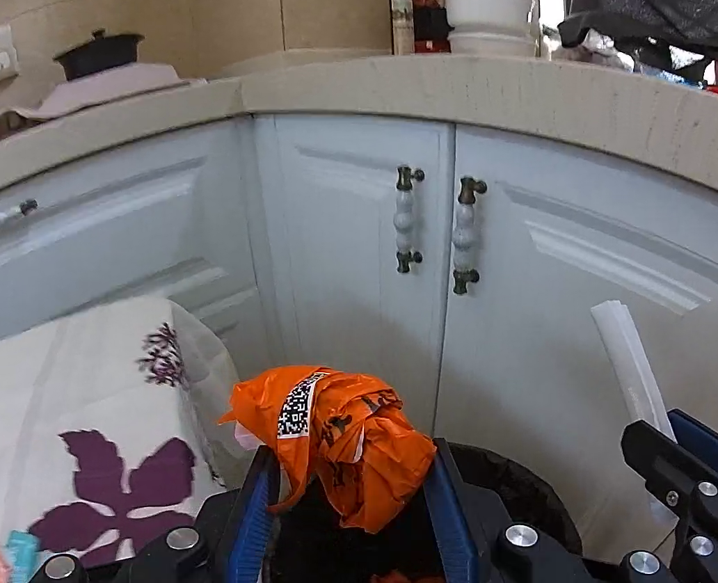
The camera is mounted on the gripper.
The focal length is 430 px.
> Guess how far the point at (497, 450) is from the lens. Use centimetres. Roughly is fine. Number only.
47
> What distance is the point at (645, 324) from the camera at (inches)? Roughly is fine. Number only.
11
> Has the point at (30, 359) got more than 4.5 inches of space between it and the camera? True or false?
true
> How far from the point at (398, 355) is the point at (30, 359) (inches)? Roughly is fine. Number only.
17
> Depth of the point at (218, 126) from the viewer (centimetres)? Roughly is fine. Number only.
62
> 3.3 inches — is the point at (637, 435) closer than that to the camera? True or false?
false
